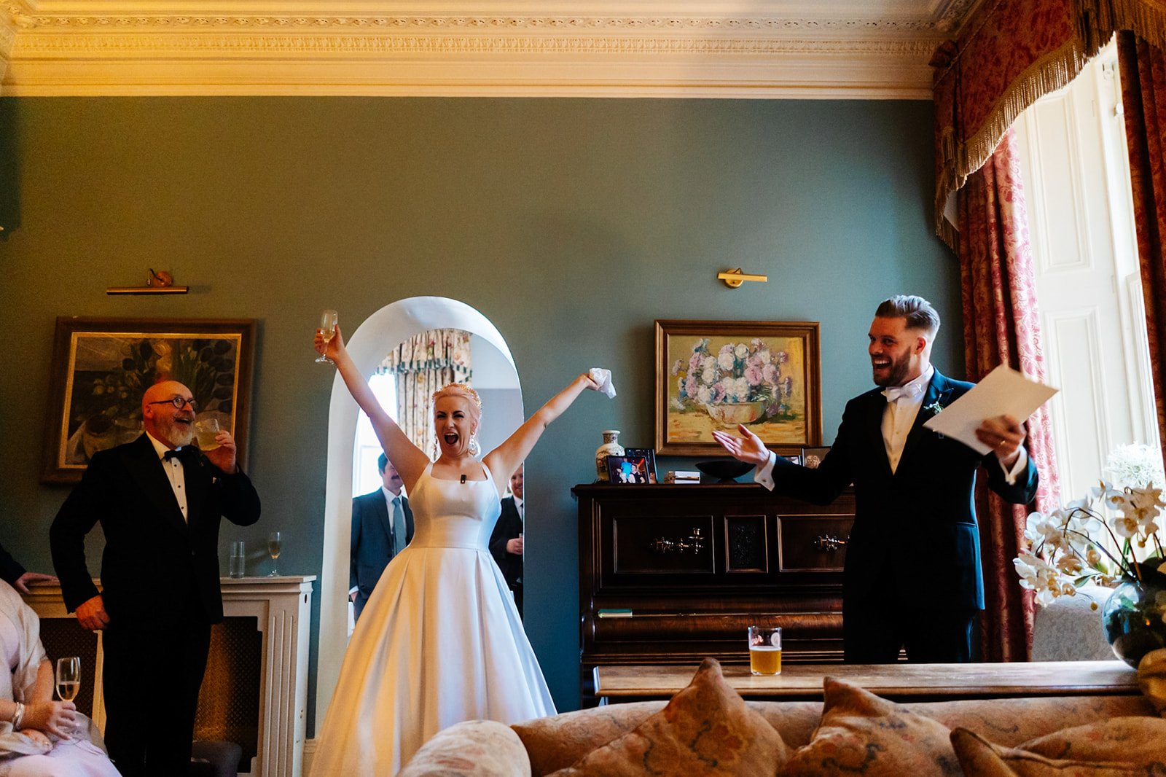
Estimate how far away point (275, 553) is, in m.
4.332
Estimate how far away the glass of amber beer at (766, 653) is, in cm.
223.6
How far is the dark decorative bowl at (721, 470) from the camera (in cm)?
418.0
